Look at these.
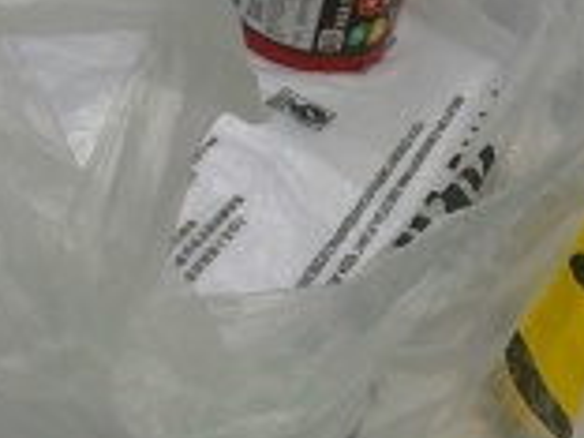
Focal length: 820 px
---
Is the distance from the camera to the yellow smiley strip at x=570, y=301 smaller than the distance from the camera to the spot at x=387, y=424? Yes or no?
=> No.
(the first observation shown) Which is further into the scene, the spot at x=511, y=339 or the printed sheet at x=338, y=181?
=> The printed sheet at x=338, y=181.
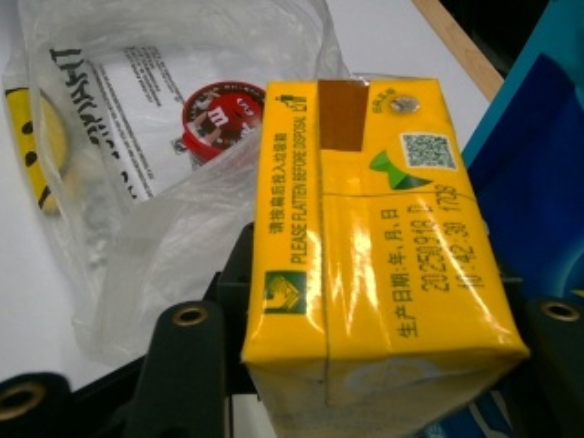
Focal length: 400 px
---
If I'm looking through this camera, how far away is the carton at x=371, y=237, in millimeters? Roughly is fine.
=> About 73 mm.
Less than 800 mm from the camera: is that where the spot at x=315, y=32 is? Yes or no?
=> Yes.
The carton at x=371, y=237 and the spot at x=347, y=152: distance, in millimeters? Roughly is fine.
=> About 21 mm.
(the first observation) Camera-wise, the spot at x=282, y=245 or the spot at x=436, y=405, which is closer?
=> The spot at x=436, y=405.
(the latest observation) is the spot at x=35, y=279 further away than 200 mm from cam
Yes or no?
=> Yes.
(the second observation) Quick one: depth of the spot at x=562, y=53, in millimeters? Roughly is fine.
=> About 100 mm.
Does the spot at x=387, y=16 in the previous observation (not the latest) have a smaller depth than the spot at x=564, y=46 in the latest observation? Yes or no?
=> No.
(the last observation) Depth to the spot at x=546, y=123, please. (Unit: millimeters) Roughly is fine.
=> About 108 mm.
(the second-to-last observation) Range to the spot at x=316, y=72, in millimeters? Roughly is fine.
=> About 297 mm.
